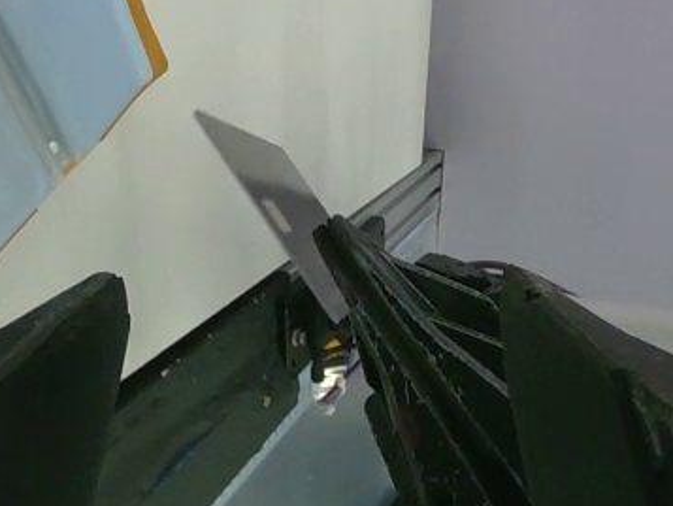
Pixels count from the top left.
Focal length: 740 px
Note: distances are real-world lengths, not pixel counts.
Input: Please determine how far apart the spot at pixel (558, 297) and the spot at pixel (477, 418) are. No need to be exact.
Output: Roughly 9 centimeters.
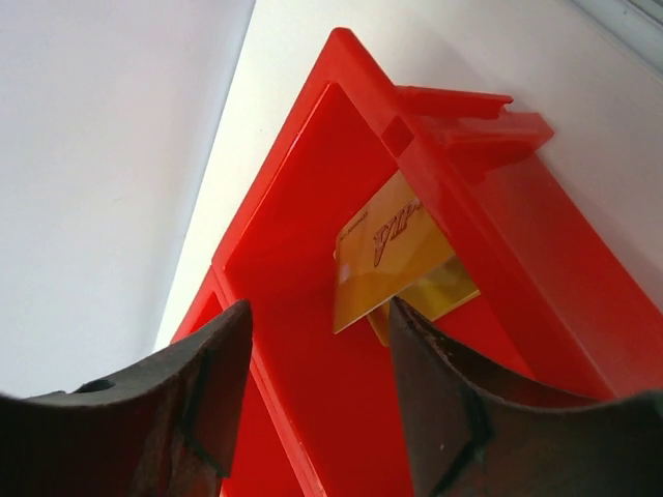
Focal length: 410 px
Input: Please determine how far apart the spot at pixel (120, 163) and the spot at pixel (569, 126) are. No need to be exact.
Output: Roughly 34 centimeters.
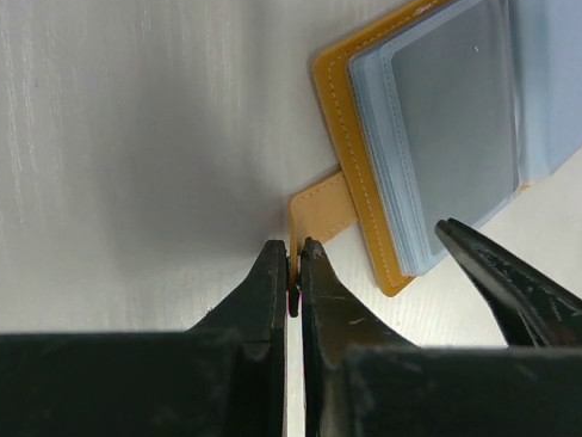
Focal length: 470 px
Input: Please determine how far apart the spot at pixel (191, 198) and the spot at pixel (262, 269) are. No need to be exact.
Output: Roughly 3 centimeters.
